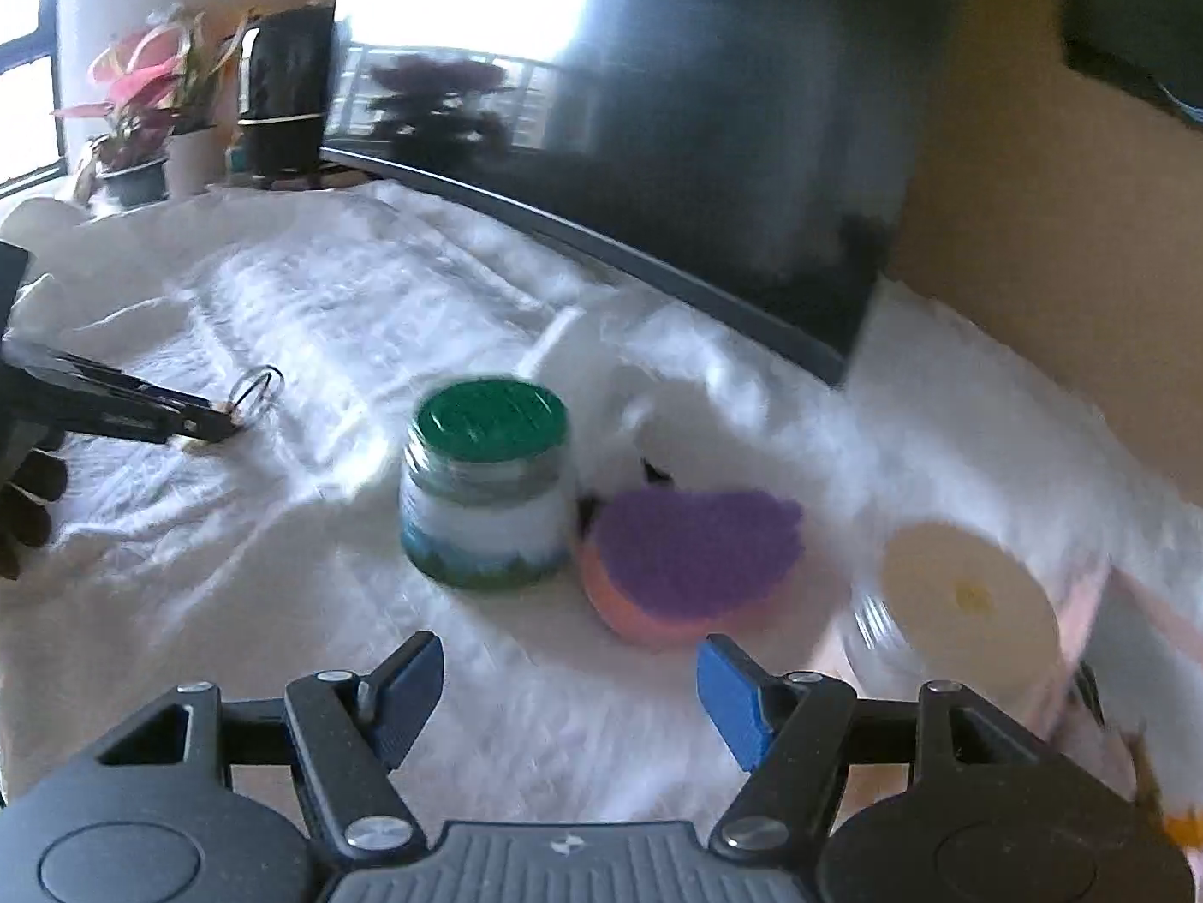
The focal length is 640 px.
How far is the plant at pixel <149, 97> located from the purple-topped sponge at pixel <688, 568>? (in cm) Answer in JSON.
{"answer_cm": 88.7}
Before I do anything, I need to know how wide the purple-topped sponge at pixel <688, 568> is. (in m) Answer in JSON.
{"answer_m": 0.098}
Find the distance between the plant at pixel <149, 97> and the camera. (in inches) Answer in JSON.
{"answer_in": 23.1}
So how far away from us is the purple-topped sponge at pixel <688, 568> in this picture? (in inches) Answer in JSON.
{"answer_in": 10.9}
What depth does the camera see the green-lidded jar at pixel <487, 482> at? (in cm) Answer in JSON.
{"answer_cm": 25.6}
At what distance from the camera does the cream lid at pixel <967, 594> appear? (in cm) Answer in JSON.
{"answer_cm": 18.0}
